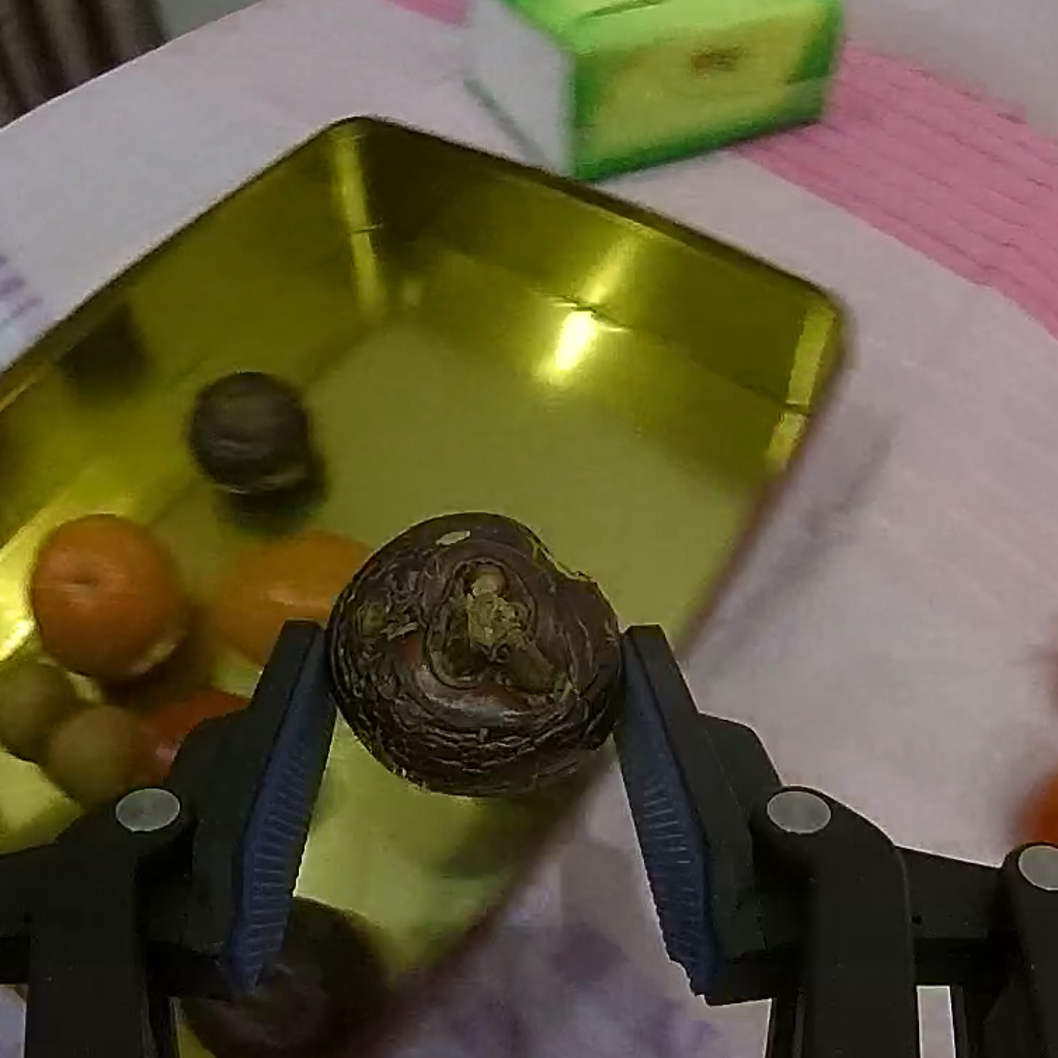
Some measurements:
What would you say the width of the dark brown fruit is (metres)? Format: JSON
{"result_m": 0.039}
So which is further, the gold tin or the dark brown fruit? Format: JSON
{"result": "gold tin"}
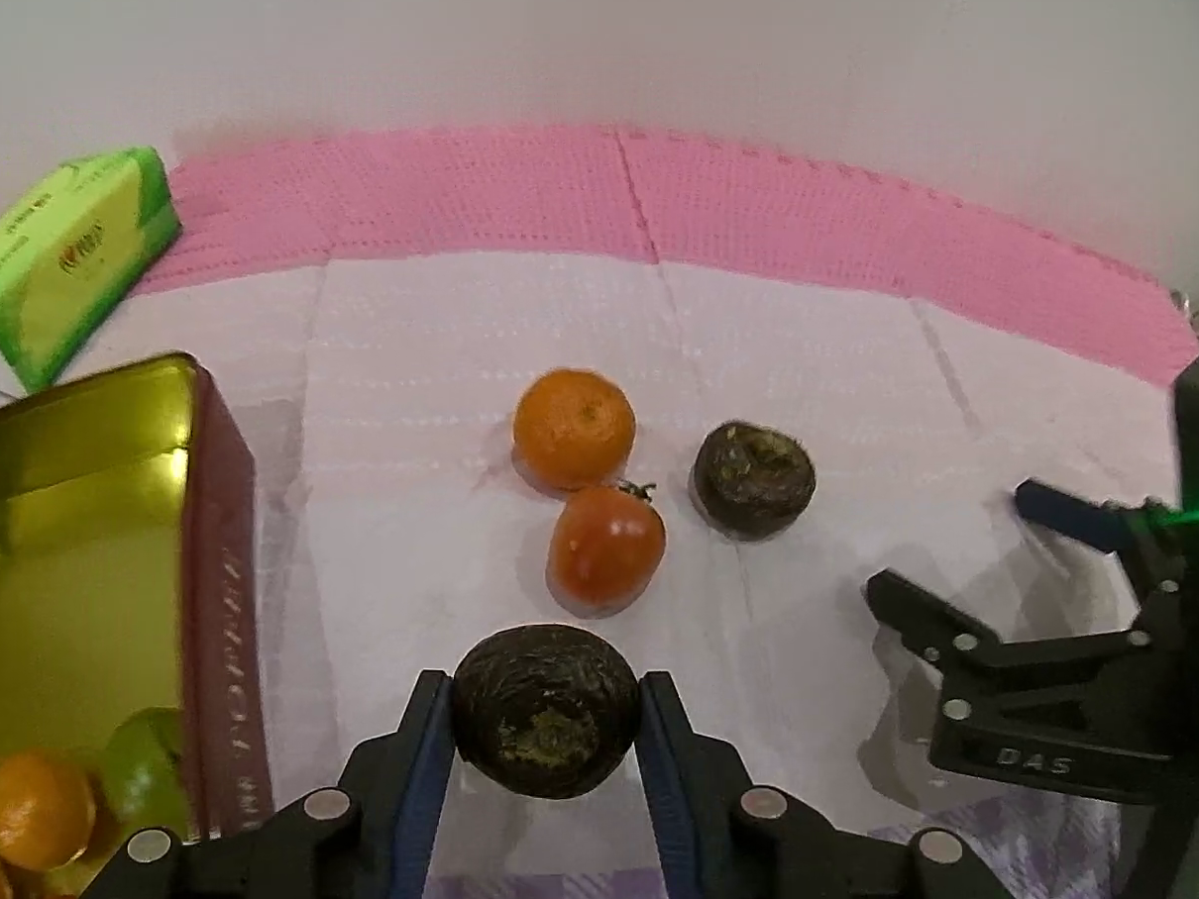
What would you say the width of the red tomato is (metres)? Format: JSON
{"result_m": 0.030}
So which is further, the dark wrinkled fruit or the orange? Format: JSON
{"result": "orange"}
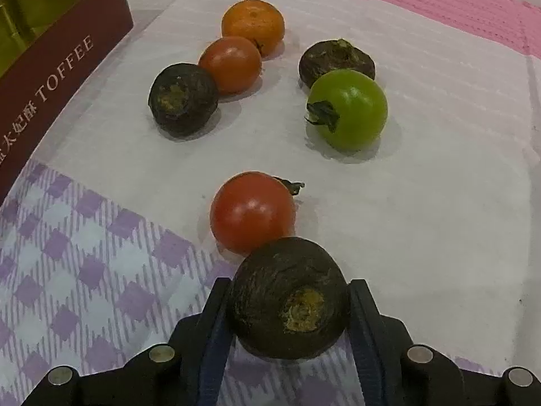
What would you say the width of the dark wrinkled fruit is (metres)? Format: JSON
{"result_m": 0.038}
So which is further, the cloth-covered worktop or the red tomato @ 252,213? Format: JSON
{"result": "cloth-covered worktop"}
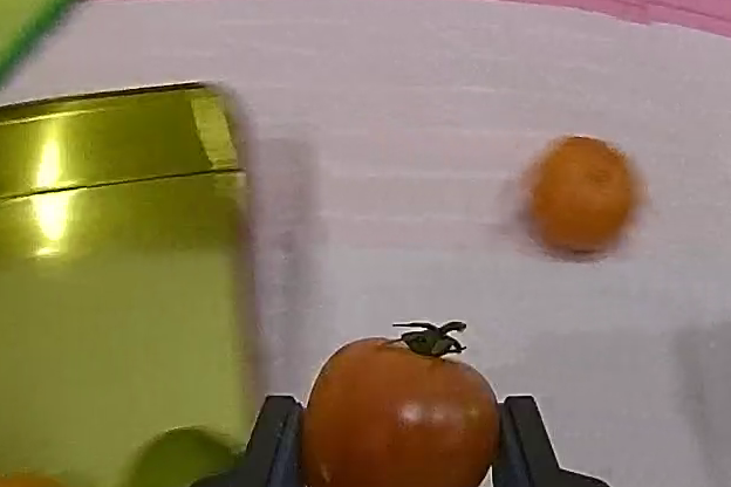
What would you say the width of the loose orange is (metres)? Format: JSON
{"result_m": 0.040}
So which is further, the loose orange or the red tomato? Format: JSON
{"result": "loose orange"}
